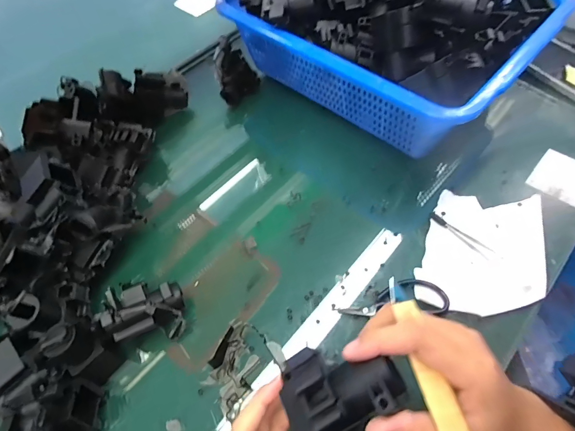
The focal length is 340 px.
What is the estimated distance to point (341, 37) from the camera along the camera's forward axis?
411 millimetres

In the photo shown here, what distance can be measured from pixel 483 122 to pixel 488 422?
575 mm

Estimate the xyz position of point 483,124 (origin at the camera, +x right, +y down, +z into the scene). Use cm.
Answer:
(35.6, -16.4, 62.4)

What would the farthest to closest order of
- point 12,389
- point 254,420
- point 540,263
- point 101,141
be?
point 101,141, point 540,263, point 12,389, point 254,420

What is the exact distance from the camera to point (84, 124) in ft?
1.36

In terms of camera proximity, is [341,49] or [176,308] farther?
[341,49]

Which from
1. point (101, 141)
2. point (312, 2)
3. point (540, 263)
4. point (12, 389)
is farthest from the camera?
point (101, 141)

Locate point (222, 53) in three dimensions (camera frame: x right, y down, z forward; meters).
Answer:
(-0.097, -0.241, 0.512)

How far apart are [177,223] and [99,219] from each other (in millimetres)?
436

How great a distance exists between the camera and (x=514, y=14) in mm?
414

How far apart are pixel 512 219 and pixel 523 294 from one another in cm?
9.3

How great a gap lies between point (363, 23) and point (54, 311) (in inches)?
18.48

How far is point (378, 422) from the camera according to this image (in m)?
0.18

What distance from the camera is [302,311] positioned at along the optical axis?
0.37 m

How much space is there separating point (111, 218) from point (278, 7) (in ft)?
1.03

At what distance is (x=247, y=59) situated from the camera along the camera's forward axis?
0.55 m

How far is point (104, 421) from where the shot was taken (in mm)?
330

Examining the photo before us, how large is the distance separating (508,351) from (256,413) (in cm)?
27.7

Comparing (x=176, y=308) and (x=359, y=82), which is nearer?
(x=176, y=308)

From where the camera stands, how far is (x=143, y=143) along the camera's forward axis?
47.0 cm

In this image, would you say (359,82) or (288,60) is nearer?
(359,82)

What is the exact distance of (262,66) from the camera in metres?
0.55

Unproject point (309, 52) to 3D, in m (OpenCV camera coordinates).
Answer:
(0.027, -0.202, 0.427)
